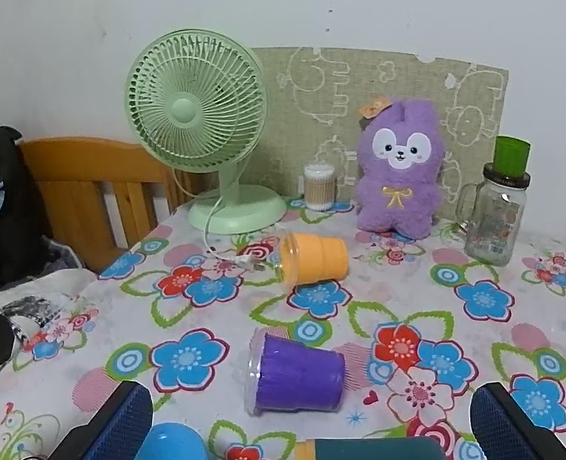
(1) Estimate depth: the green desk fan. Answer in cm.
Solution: 50.7 centimetres
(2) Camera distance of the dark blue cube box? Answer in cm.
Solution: dark blue cube box not visible
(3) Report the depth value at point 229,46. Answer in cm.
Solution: 46.5 centimetres
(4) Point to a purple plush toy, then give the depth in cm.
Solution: 398,167, 56.3 centimetres
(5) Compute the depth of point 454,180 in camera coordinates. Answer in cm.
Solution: 63.0 centimetres
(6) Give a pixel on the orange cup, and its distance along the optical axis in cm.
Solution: 315,258, 45.8 centimetres
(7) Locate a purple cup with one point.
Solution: 298,372
